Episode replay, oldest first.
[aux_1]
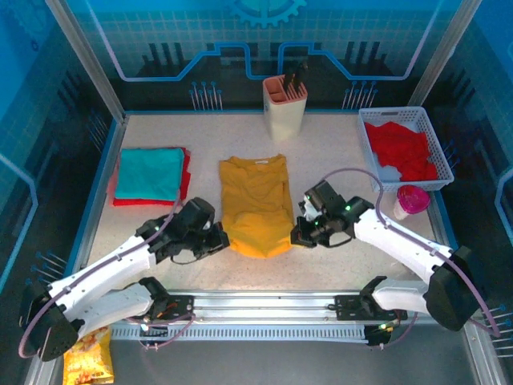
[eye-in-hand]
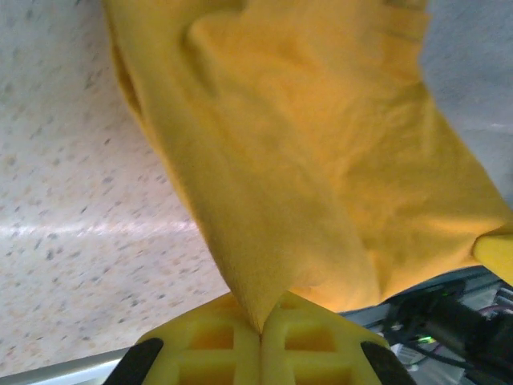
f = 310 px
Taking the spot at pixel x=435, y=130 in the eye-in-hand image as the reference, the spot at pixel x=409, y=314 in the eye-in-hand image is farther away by 179 mm.
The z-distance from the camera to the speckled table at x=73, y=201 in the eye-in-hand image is 156 mm.
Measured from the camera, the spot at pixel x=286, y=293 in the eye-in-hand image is 86 mm away.
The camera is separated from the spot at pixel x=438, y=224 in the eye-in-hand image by 198 mm.
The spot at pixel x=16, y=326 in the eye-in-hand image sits 158 mm from the camera.
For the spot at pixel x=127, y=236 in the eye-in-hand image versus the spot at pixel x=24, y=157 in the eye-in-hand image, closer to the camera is the spot at pixel x=24, y=157 in the eye-in-hand image.
